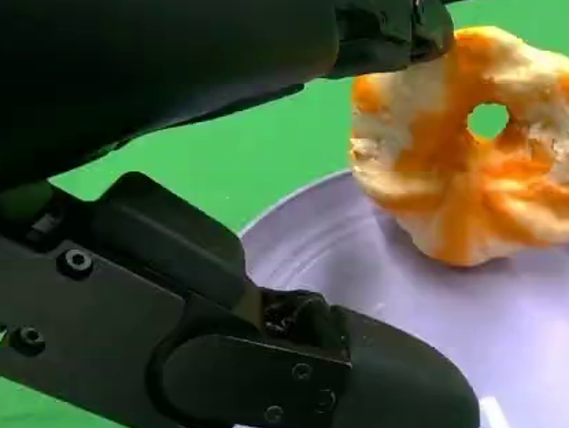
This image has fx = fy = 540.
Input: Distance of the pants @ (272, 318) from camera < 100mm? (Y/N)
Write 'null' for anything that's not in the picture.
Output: null
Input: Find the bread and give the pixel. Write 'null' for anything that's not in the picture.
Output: (492, 148)
